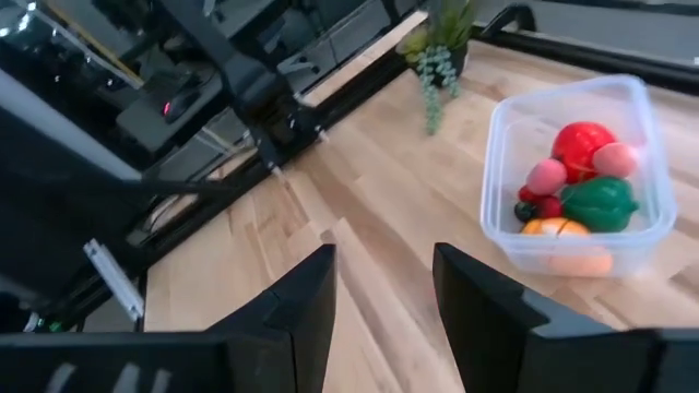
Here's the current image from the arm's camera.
1. Would you agree or disagree with calling it a mistake to say the pink fruit seen at (615, 162) is left of the gripper from the camera's view?
A. disagree
B. agree
B. agree
2. Which side of the frame should the arm head for if it wants to touch the small pink ball seen at (547, 175): right or left?
A. left
B. right
B. right
3. Going to the green pepper seen at (601, 205) and then back again, does the gripper move rightward first, in the camera's view?
A. no
B. yes
B. yes
